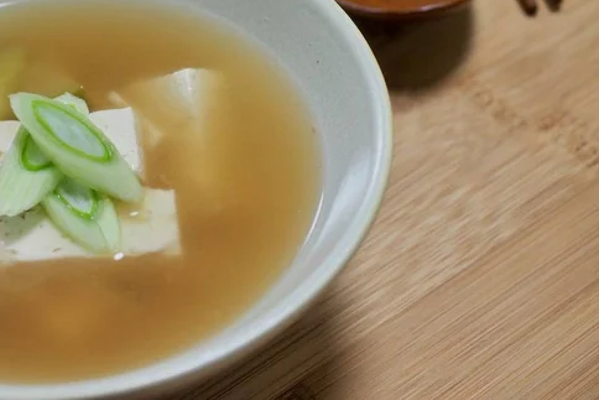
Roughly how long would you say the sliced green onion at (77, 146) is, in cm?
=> 3.8
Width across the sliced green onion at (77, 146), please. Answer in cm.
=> 1.3
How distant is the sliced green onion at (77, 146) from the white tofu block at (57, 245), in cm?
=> 2.3
